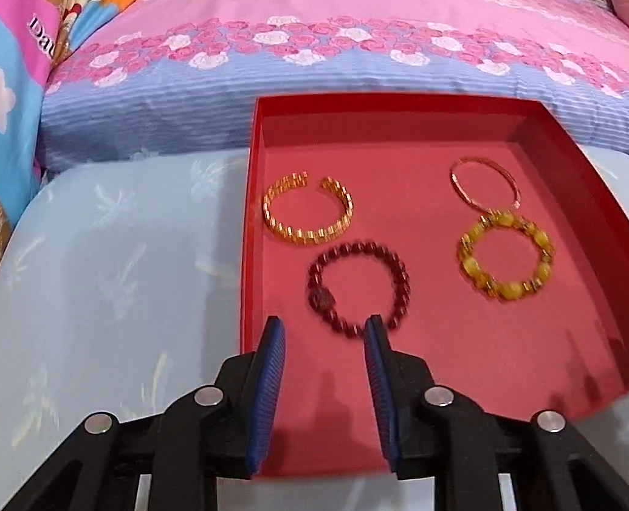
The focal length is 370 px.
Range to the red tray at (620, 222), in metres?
0.187 metres
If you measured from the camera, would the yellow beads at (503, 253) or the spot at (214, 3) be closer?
the yellow beads at (503, 253)
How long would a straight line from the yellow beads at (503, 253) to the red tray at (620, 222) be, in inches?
3.5 inches
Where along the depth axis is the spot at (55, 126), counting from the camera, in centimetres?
29.8 centimetres
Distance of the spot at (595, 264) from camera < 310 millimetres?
yes
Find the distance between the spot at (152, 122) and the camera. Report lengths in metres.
0.308 metres
